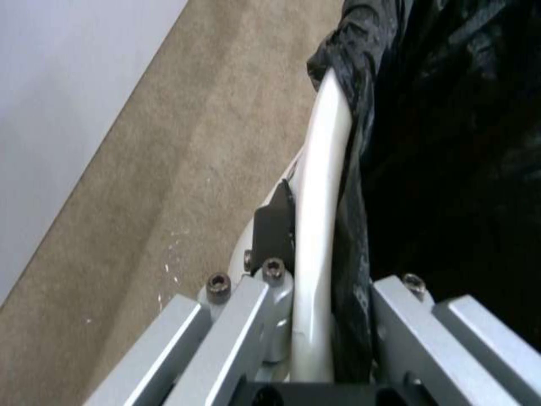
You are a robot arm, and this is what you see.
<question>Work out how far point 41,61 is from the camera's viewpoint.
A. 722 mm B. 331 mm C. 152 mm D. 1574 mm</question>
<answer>B</answer>
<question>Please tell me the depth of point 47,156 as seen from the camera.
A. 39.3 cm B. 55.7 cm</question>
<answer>A</answer>
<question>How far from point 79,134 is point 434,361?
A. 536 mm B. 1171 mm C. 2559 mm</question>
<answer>A</answer>
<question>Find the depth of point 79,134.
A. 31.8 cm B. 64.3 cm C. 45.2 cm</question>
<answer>C</answer>
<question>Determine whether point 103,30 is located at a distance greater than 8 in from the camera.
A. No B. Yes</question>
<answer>B</answer>
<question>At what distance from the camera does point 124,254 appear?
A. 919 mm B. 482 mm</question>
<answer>B</answer>
